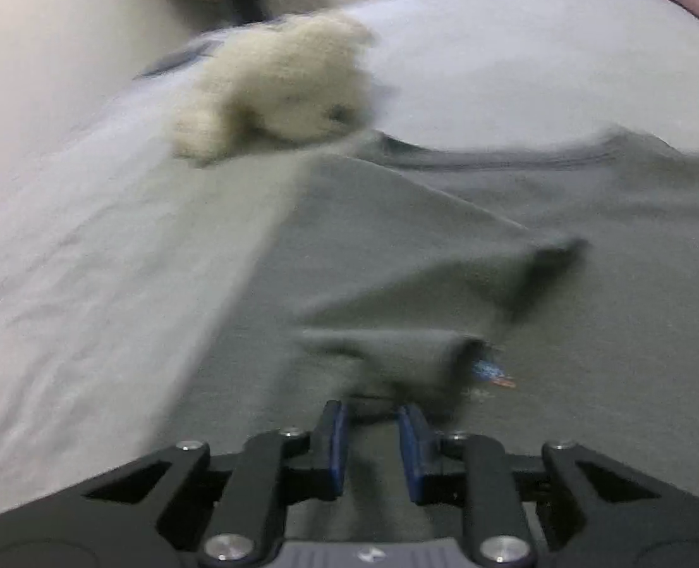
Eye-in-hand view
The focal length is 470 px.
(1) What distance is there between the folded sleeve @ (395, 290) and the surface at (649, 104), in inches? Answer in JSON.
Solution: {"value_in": 12.4}
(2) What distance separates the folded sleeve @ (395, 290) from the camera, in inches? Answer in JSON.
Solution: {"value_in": 8.5}
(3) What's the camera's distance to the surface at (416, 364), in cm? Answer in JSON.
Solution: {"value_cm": 17.6}
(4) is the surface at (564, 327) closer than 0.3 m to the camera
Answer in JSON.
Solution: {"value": true}
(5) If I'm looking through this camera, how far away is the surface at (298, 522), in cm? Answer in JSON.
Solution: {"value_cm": 15.7}
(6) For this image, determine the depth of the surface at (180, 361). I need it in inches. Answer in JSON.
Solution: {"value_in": 9.9}
